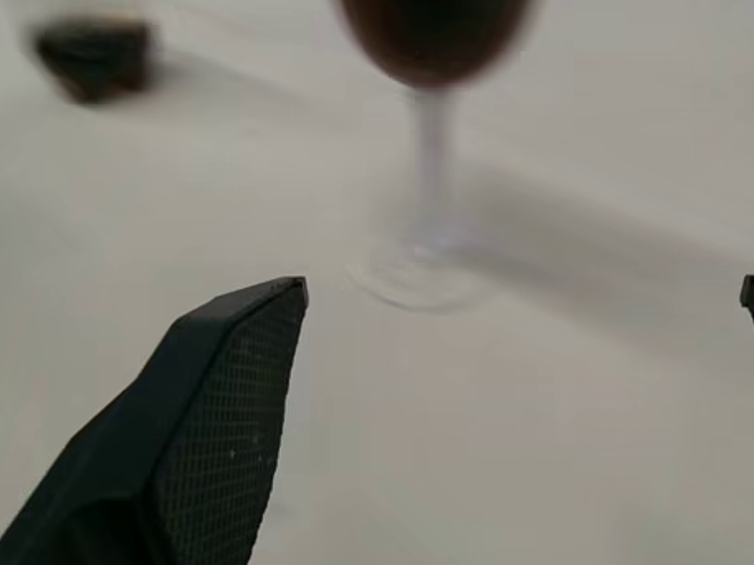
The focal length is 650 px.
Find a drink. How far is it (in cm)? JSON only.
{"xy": [98, 58], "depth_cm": 35.9}
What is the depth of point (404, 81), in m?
0.212
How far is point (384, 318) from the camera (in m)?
0.263
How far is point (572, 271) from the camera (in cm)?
29.2
